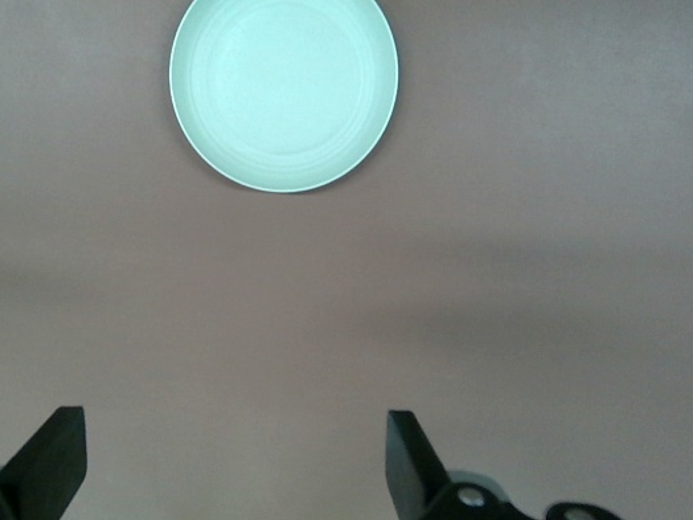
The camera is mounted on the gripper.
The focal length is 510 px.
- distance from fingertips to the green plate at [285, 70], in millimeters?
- approx. 430 mm
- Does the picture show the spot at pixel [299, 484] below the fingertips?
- yes
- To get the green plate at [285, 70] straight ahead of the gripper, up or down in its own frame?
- up
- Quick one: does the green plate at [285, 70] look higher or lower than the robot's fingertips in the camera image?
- higher
